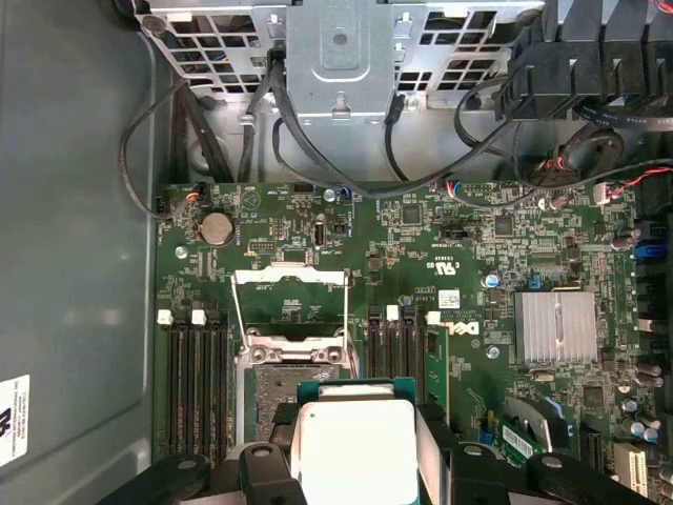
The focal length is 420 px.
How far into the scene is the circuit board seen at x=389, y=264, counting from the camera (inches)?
approx. 10.3 in
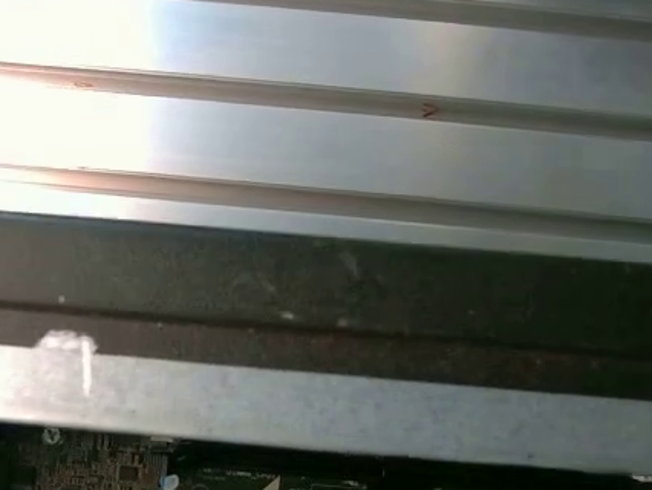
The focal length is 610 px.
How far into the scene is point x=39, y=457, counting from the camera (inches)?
approx. 7.9 in
